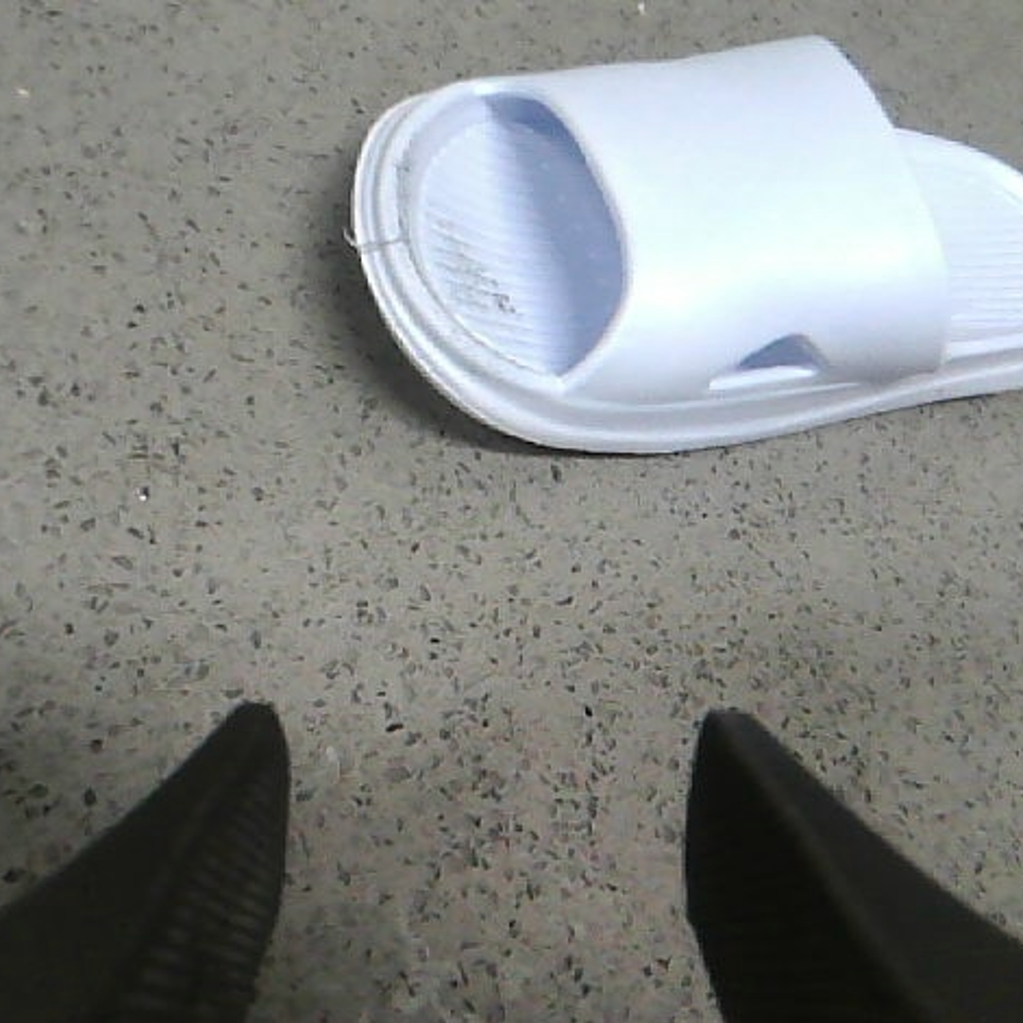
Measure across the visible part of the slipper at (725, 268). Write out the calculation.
Physical size ~ 9.0 cm
Edge pixels: (699, 58), (748, 440)
Size in the image = sqrt((748 - 699)**2 + (440 - 58)**2) = 385 px
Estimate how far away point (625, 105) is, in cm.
23.7
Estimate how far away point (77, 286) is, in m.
0.211
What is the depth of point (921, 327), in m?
0.244
